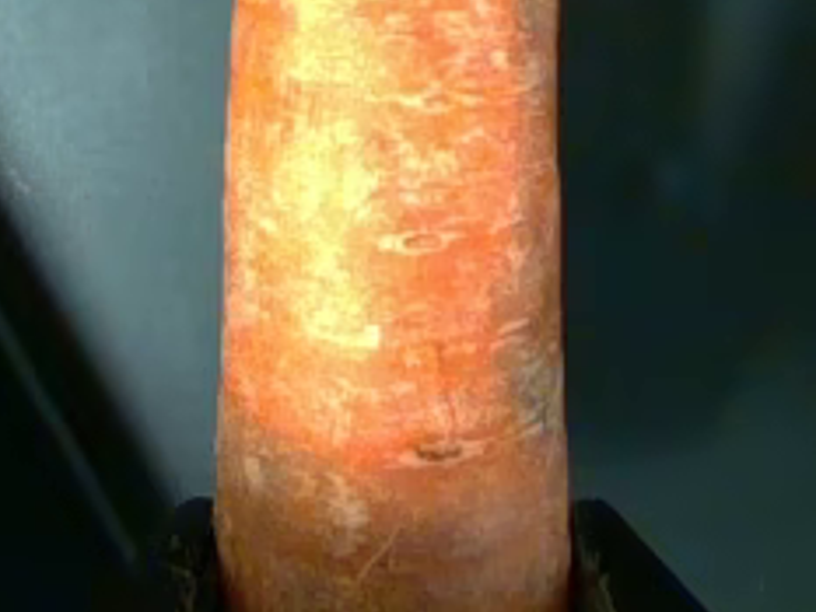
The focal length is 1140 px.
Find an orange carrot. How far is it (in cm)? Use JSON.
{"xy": [390, 431], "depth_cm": 7.7}
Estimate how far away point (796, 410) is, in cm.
15.4
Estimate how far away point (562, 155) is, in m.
0.149
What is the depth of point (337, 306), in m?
0.078
